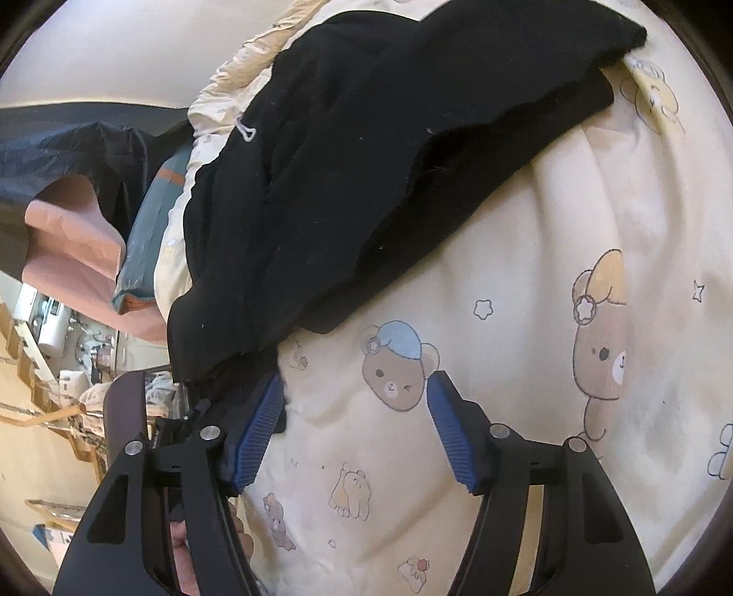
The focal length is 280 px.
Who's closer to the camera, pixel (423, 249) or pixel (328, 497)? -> Pixel (423, 249)
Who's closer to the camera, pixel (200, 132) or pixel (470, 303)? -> Pixel (470, 303)
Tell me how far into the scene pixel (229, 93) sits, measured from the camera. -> Roughly 0.731 m
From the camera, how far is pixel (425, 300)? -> Roughly 0.149 m
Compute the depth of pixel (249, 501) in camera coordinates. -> Roughly 0.270 m
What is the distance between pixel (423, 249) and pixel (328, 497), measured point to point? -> Roughly 0.192 m
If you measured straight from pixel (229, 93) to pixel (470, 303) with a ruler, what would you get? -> Roughly 1.094 m
